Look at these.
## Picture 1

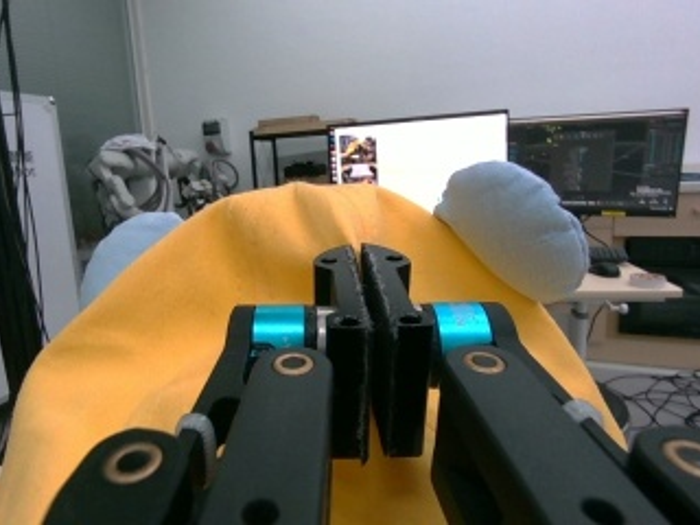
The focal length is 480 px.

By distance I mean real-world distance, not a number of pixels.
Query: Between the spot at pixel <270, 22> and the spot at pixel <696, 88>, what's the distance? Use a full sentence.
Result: The segment joining the spot at pixel <270, 22> and the spot at pixel <696, 88> has a length of 2.40 m.
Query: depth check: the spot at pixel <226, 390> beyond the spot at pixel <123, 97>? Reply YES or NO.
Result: NO
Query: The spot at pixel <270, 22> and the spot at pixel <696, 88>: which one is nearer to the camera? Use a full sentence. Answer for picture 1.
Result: Of the spot at pixel <696, 88> and the spot at pixel <270, 22>, the one nearer the lens is the spot at pixel <696, 88>.
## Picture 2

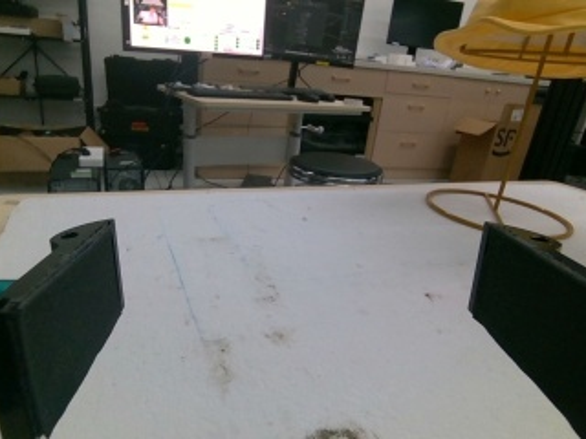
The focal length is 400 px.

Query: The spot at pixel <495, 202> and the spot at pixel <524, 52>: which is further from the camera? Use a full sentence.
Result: Of the spot at pixel <495, 202> and the spot at pixel <524, 52>, the more distant from the viewpoint is the spot at pixel <495, 202>.
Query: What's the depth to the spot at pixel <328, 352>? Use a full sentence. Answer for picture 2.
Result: The spot at pixel <328, 352> has a depth from the camera of 0.23 m.
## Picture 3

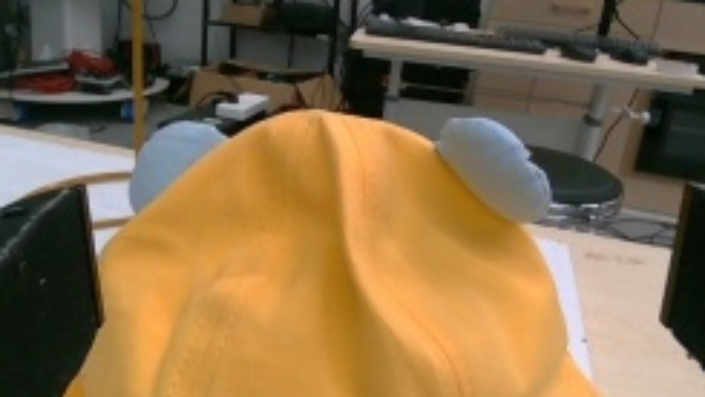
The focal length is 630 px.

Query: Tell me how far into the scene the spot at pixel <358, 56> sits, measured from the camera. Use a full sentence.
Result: In camera coordinates, the spot at pixel <358, 56> has a depth of 2.85 m.
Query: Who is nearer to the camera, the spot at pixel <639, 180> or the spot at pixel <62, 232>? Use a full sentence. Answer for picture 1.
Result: Weighing the spot at pixel <639, 180> against the spot at pixel <62, 232> for camera distance, the nearer is the spot at pixel <639, 180>.
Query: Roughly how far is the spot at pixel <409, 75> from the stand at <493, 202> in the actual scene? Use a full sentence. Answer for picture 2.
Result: The 3D distance between the spot at pixel <409, 75> and the stand at <493, 202> comes to 2.62 m.
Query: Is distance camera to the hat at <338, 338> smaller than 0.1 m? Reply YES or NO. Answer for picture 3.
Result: NO
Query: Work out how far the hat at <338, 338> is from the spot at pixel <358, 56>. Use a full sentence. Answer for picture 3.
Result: The distance separating the hat at <338, 338> and the spot at pixel <358, 56> is roughly 2.76 m.
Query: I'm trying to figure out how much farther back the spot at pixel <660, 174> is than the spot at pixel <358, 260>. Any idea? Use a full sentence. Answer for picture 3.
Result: From the camera, the spot at pixel <660, 174> is more distant than the spot at pixel <358, 260> by 2.24 m.
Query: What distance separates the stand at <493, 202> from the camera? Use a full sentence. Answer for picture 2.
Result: The distance between the lens and the stand at <493, 202> is 0.55 m.
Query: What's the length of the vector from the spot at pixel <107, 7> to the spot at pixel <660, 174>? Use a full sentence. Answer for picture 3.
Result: distance from the spot at pixel <107, 7> to the spot at pixel <660, 174> is roughly 2.77 m
